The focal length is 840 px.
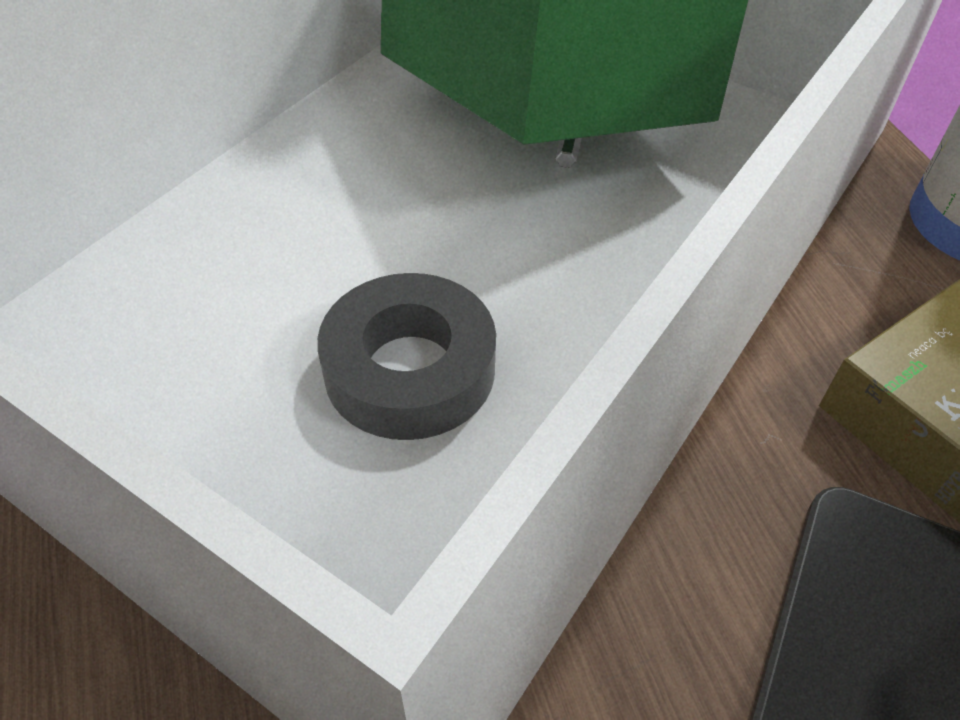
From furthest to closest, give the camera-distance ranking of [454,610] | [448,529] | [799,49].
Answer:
[799,49]
[448,529]
[454,610]

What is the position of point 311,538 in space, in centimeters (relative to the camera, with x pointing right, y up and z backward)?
(-5.5, -5.8, -27.1)

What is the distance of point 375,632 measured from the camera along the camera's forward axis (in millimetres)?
132

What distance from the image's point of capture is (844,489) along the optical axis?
279 millimetres

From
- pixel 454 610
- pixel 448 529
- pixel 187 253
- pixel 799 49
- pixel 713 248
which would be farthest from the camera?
pixel 799 49

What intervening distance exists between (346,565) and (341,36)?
0.937ft

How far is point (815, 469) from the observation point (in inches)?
11.54

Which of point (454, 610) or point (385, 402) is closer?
point (454, 610)

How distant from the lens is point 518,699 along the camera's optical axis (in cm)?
24.1

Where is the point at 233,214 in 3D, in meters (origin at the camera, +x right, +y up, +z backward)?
(-0.109, 0.064, -0.370)

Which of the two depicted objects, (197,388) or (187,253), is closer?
(197,388)

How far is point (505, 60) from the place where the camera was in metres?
0.321

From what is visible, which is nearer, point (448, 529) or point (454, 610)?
point (454, 610)

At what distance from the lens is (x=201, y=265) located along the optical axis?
350 mm

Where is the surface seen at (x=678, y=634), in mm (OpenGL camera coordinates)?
(61, -84, -255)

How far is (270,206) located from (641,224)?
0.542ft

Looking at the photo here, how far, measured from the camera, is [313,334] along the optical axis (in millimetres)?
326

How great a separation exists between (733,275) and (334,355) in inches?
5.57

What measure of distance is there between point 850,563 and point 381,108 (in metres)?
0.299

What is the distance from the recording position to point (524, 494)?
14.9 centimetres

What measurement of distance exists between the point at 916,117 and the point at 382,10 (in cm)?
27.4

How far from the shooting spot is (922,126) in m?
0.422

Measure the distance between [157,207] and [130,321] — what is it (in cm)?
6.8
